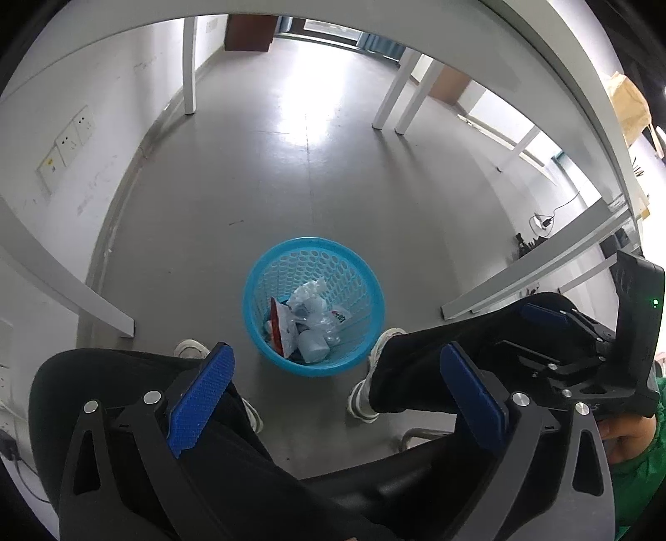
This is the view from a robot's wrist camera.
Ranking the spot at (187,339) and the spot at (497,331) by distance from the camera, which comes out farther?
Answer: spot at (187,339)
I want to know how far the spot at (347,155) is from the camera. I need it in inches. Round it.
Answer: 42
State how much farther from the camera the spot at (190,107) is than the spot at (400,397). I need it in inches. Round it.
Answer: 17
